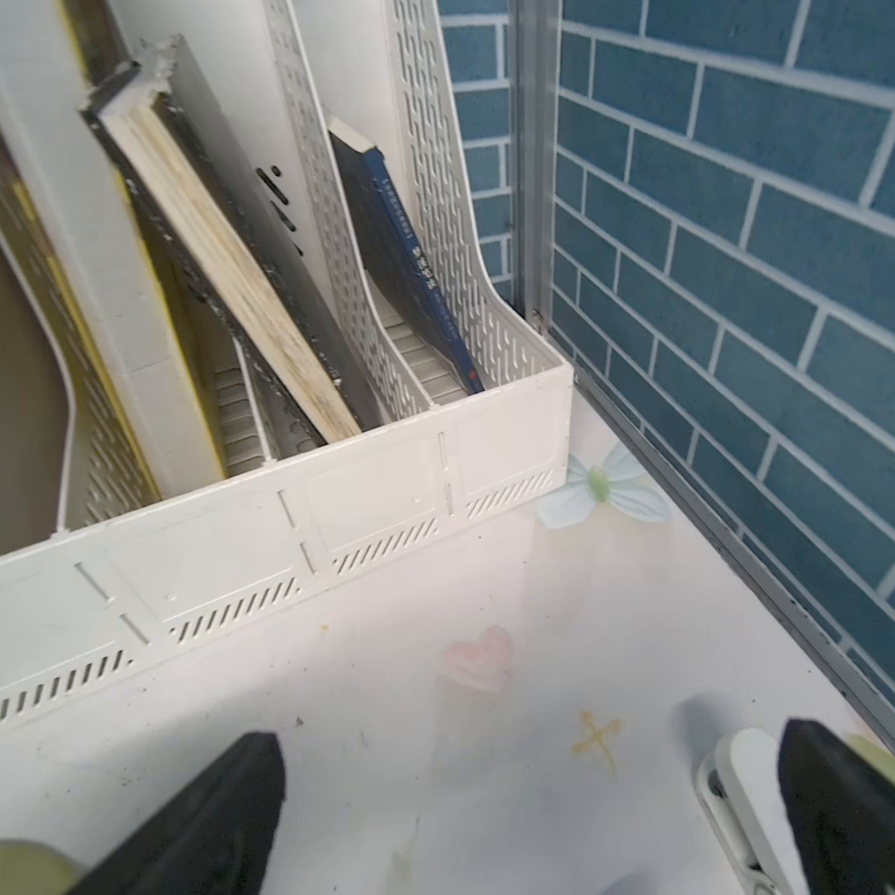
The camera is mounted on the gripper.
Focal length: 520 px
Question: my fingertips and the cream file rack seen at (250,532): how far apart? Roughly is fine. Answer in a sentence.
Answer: The cream file rack seen at (250,532) lies roughly 20 centimetres from the fingertips.

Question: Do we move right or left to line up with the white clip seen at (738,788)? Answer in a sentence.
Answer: To bring the tool in line with the white clip seen at (738,788), nudge it right.

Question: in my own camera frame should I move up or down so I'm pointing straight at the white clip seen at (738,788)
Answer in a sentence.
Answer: In my own camera frame, to point at the white clip seen at (738,788) I have to go down.

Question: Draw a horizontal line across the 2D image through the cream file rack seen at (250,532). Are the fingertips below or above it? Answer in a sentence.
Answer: The fingertips appear below the cream file rack seen at (250,532) in the 2D image.

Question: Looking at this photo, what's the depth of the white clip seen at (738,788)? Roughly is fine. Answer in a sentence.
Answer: The estimated depth of the white clip seen at (738,788) from the camera is 20 centimetres.

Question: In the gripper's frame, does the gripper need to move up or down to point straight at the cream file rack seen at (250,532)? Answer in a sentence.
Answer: In the end effector's frame, the vertical direction toward the cream file rack seen at (250,532) is down.

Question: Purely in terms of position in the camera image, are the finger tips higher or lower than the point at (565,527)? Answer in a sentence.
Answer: The finger tips are lower in the camera image.

